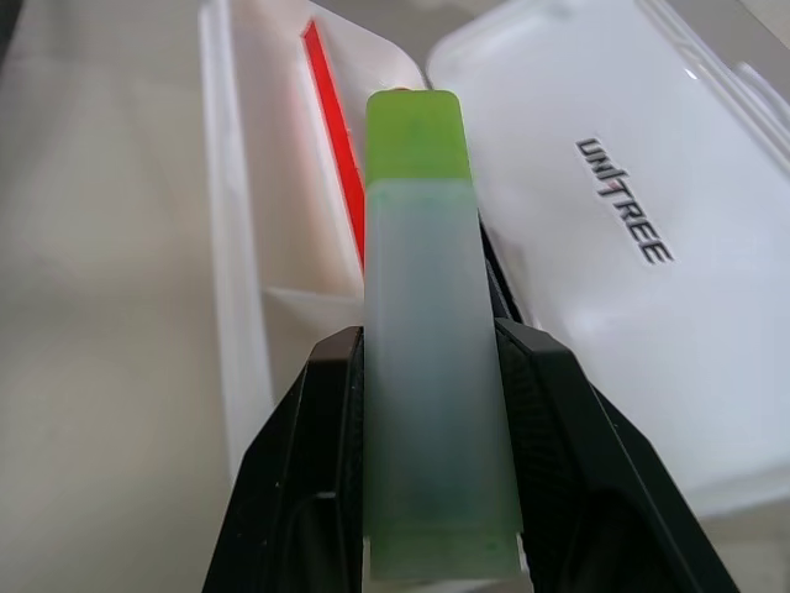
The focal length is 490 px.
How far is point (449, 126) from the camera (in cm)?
11.3
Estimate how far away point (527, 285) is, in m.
0.15
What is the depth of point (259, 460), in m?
0.06
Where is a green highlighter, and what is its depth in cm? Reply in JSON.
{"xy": [442, 513], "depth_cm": 7.3}
